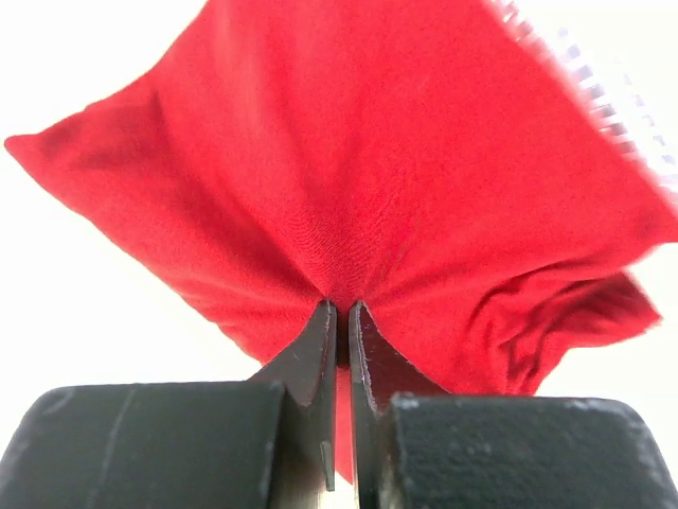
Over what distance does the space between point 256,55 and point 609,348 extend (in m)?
0.259

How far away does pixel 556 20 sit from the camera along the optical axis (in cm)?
17.8

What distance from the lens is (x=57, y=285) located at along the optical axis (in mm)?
239

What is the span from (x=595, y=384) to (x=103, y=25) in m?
0.344

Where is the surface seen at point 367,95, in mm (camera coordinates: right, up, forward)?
(8, 65, 164)

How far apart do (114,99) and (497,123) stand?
16.2cm

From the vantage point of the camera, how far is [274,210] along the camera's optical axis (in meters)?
0.165

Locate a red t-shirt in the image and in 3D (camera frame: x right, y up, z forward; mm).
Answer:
(350, 159), at (1, 41, 167)

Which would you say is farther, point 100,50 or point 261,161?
point 100,50

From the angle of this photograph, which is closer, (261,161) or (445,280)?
(261,161)

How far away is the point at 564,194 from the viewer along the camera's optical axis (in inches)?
7.32

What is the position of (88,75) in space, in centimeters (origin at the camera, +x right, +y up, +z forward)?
(-13.0, 9.3, 20.6)

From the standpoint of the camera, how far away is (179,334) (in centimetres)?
25.0

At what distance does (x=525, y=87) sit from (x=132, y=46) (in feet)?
0.606

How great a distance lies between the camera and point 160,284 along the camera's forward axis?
24.0 cm

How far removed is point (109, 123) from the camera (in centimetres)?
17.1

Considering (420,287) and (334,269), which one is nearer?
(334,269)

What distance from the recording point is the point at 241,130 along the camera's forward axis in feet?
0.542
